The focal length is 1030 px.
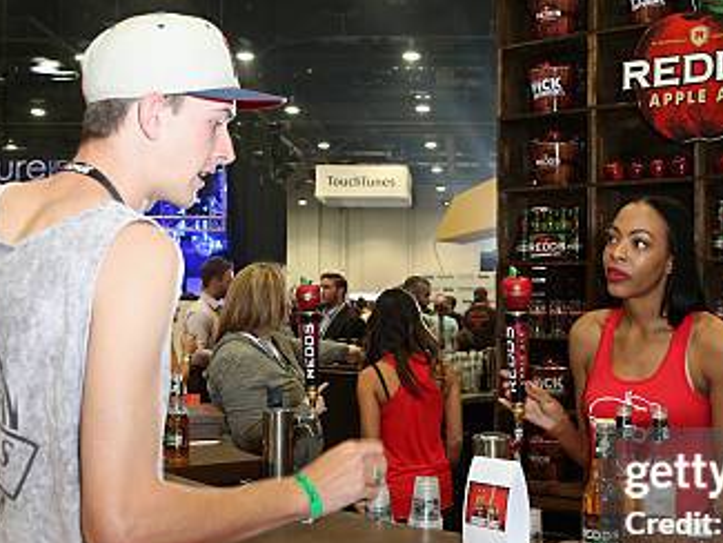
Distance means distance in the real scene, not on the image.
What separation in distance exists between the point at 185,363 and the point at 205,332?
0.87 m

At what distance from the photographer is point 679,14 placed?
396cm

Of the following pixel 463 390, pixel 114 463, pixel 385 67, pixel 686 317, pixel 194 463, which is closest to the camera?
pixel 114 463

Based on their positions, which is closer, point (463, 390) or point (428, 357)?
point (428, 357)

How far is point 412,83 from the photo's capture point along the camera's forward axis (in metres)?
13.4

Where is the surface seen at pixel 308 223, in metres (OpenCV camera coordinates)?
(-1.04, -0.94, 21.03)

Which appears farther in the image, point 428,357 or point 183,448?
point 428,357

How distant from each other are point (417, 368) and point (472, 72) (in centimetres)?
919

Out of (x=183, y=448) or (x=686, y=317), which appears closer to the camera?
(x=686, y=317)

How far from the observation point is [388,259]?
2066cm

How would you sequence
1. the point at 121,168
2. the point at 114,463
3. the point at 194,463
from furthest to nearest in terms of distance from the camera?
the point at 194,463 → the point at 121,168 → the point at 114,463

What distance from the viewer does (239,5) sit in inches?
390

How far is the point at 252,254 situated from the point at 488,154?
4.92 meters

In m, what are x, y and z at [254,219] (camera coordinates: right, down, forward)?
(-1.31, -0.64, 13.14)

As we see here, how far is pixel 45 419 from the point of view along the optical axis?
1.25 meters

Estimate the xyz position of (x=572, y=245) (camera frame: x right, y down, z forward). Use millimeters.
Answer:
(951, -117, 4598)

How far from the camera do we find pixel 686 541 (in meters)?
1.71

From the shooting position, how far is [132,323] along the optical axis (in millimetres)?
1212

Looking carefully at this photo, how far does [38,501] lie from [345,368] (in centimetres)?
559

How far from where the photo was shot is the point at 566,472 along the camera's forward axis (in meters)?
4.54

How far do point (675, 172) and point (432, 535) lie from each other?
2.63 meters

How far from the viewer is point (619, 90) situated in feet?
15.0

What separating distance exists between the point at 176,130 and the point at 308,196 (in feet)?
63.4
